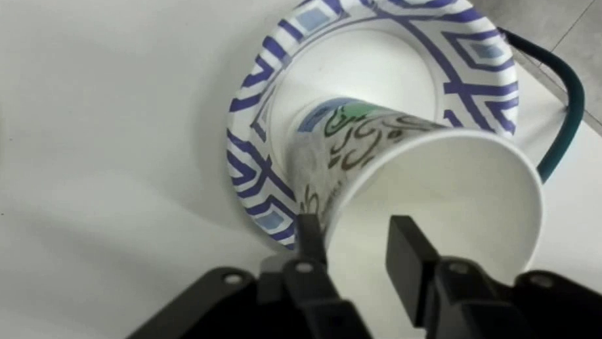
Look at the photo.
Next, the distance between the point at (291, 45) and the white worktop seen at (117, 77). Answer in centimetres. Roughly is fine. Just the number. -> 9
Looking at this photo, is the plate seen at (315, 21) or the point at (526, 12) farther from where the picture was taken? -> point at (526, 12)
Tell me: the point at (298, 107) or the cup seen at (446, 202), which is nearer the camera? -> cup seen at (446, 202)
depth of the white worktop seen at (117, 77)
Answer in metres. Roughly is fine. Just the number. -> 0.24
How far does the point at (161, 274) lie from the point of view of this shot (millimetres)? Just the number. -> 284
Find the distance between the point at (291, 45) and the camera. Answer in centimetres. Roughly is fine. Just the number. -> 22
